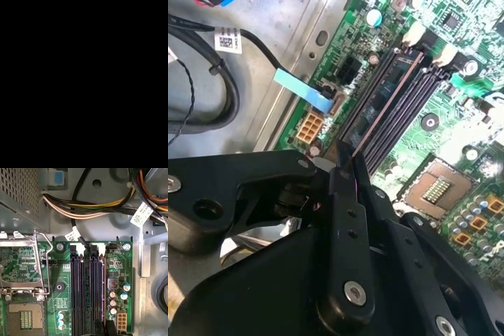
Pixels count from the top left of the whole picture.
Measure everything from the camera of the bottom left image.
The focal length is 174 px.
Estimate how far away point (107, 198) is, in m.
0.192
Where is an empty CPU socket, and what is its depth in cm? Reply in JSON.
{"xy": [26, 320], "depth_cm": 19.0}
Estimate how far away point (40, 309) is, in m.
0.189
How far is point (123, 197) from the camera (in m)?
0.193
